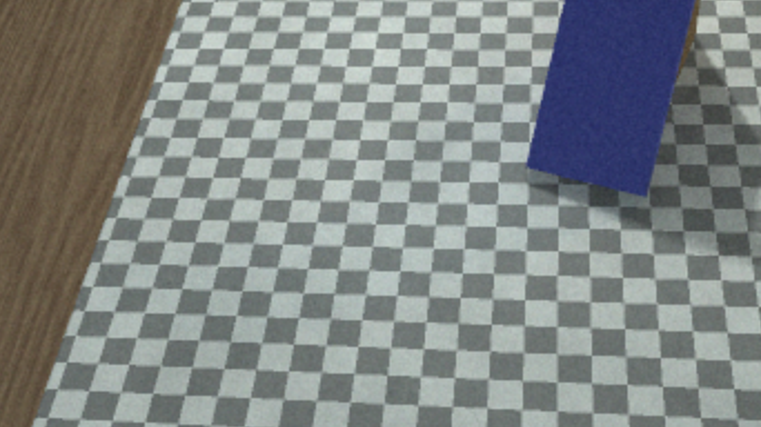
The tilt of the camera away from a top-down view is 43 degrees.
